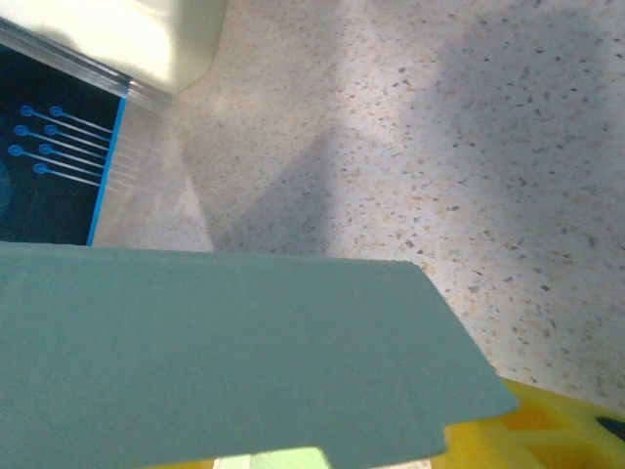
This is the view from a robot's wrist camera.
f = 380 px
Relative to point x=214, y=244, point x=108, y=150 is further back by 41.1cm.
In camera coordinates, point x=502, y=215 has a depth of 16.3cm.
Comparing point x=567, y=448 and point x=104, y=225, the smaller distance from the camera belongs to point x=567, y=448.
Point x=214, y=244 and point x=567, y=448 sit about 30.7cm from each other.
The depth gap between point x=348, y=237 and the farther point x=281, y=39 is 11.0cm.
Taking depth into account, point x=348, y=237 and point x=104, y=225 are 53.1cm apart.
